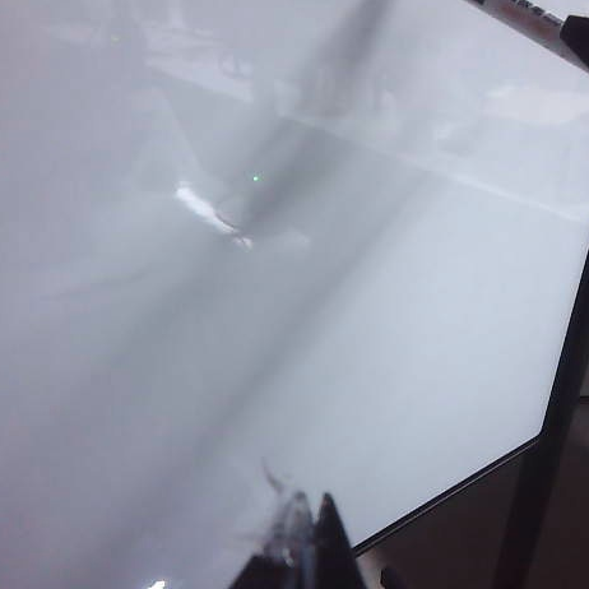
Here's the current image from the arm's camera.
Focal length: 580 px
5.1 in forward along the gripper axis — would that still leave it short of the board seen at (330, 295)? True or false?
True.
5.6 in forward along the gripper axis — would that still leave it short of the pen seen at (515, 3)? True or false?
True.
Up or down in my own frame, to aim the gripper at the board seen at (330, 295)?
Down.
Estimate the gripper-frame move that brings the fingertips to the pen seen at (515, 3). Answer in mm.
Right by 82 mm, then up by 61 mm, then forward by 262 mm.
